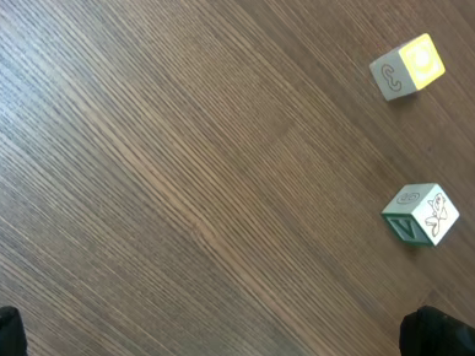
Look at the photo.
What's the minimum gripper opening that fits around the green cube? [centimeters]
About 4.3cm.
